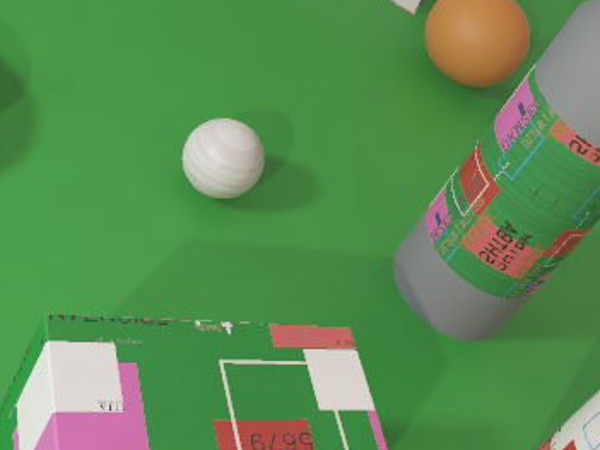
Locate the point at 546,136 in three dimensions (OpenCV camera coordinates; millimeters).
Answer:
(118, -42, 479)

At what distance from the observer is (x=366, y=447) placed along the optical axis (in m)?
0.390

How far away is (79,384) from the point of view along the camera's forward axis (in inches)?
14.10

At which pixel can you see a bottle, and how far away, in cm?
(595, 110), 45.8 cm

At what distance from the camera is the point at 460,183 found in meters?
0.531

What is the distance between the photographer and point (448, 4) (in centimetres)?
71.3

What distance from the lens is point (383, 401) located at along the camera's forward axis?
516 mm

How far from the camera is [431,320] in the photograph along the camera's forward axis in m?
0.564

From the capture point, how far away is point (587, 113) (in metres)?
0.461

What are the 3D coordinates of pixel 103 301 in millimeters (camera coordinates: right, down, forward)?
(-89, 35, 486)

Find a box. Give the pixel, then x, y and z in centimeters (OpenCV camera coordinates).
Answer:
[183,445], at (-3.9, 7.4, 35.9)

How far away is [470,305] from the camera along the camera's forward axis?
1.800 ft
